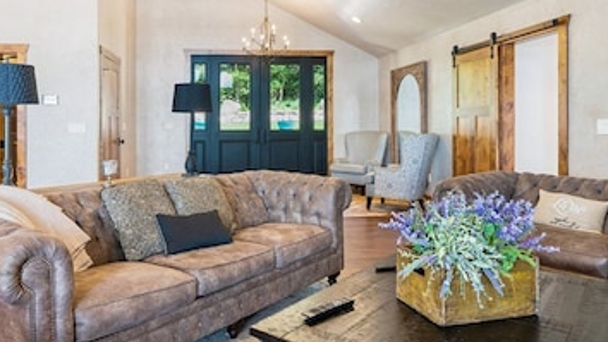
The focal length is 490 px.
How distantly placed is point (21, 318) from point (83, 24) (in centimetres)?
418

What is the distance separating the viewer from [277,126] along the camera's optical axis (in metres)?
8.37

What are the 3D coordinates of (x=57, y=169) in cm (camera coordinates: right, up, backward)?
(-269, 2, -516)

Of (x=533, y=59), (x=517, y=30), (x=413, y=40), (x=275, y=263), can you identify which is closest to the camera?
(x=275, y=263)

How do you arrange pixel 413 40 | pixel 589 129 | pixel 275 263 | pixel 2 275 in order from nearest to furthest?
1. pixel 2 275
2. pixel 275 263
3. pixel 589 129
4. pixel 413 40

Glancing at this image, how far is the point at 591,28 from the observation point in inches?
152

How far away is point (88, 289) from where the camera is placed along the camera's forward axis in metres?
2.03

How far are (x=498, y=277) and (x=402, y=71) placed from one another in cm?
600

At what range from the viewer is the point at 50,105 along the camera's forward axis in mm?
5078

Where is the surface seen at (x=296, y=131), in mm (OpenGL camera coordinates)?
(-152, 701, -8414)

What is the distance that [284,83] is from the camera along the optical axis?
8.29m

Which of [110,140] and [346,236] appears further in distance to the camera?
[110,140]

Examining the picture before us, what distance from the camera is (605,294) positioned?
84.1 inches

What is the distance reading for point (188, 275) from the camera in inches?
92.7

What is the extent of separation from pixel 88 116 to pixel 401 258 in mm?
4303

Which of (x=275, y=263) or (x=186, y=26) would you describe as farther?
(x=186, y=26)

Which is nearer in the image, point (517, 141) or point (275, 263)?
point (275, 263)

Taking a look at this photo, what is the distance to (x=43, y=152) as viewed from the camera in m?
5.10

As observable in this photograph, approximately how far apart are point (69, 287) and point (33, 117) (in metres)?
3.94

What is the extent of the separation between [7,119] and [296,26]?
6005 mm

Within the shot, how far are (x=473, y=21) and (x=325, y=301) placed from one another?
4.55m

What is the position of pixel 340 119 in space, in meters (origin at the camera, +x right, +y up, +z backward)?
(0.61, 0.91, -8.43)

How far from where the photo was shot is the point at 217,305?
2497 mm
